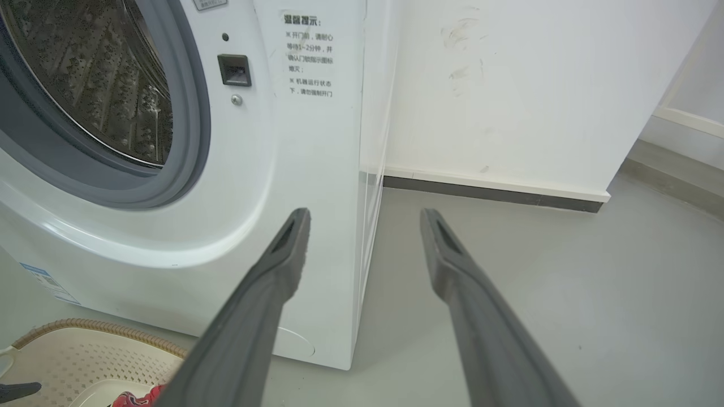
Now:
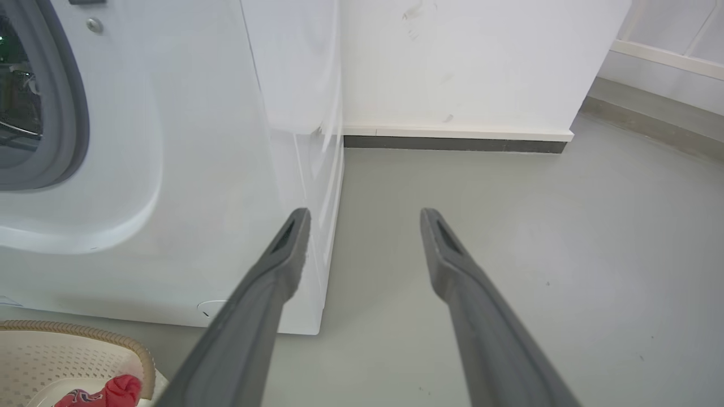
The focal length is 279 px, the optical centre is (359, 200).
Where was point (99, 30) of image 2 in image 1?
[239, 104]
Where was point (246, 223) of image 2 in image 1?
[316, 261]
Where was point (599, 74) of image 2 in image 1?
[641, 137]
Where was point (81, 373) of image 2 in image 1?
[127, 376]
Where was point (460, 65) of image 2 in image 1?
[500, 123]
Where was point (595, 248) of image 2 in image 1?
[631, 315]
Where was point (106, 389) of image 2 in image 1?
[150, 395]
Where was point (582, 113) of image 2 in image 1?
[621, 174]
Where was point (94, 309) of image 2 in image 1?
[149, 316]
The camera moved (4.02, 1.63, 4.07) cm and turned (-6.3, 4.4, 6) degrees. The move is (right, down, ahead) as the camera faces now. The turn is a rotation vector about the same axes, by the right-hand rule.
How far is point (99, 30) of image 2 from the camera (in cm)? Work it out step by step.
In image 1: (239, 104)
Lens distortion: too large to triangulate
Estimated depth: about 16.4 cm
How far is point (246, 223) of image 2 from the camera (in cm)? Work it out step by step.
In image 1: (316, 261)
Lens distortion: small
With the camera's turn undone = (316, 261) rotated by (6.3, -4.4, -6) degrees = (300, 235)
Disparity in x = 300 - 246 = 54 px
Pixels from centre = 300 - 359 = -59 px
Depth = (focal length * move right - pixels from centre * move ahead) / disparity = (279 * 4.02 - (-59) * 4.07) / 54 = (1121.58 - (-240.13)) / 54 = 1361.71 / 54 = 25.2 cm
